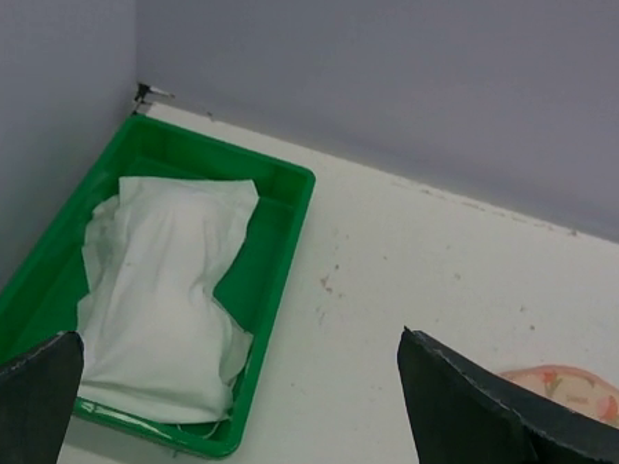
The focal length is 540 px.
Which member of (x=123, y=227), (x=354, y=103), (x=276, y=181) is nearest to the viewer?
(x=123, y=227)

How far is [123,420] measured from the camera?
1.385 feet

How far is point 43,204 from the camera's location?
0.608 m

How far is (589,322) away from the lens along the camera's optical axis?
2.330 ft

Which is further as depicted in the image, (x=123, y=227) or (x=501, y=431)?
(x=123, y=227)

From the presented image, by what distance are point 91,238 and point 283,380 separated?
0.868 ft

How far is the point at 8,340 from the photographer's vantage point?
1.567 ft

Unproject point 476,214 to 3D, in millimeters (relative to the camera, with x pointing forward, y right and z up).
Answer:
(797, 241, 26)

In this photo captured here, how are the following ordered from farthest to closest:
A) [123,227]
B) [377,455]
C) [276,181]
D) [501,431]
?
[276,181]
[123,227]
[377,455]
[501,431]

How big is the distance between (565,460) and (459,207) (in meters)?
0.755

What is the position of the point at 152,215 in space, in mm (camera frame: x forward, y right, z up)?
(582, -173, 18)

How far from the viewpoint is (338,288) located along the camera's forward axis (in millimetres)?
644

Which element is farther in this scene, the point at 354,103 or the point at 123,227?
the point at 354,103

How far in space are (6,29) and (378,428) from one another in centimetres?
50.3

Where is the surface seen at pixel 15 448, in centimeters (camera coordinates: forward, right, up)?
(10.0, -5.8, -4.2)

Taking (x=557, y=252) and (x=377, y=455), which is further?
(x=557, y=252)

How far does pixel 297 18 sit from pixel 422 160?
28.4 cm

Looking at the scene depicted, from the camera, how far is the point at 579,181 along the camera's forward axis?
32.21 inches

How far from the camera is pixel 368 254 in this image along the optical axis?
27.23 inches

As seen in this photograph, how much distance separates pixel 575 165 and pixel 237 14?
52.5 centimetres

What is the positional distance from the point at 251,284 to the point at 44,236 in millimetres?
225

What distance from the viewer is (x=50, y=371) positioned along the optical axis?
118mm

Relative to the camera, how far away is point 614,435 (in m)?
0.080
